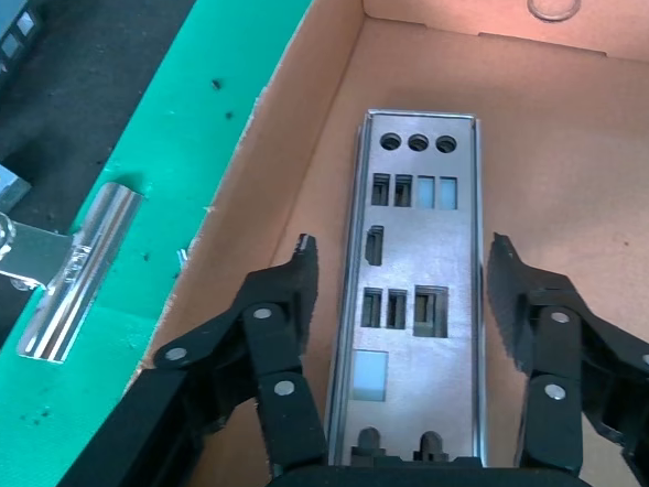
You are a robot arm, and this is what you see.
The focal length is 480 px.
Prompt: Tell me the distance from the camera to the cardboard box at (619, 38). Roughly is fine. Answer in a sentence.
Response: Looking through the camera, the cardboard box at (619, 38) is about 8 inches away.

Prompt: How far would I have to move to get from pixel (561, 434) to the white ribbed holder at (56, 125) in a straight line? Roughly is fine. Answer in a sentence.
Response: This image doesn't seem to have a white ribbed holder in it.

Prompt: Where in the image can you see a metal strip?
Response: (414, 293)

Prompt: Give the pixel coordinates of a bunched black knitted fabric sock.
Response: The camera can't see the bunched black knitted fabric sock from here.

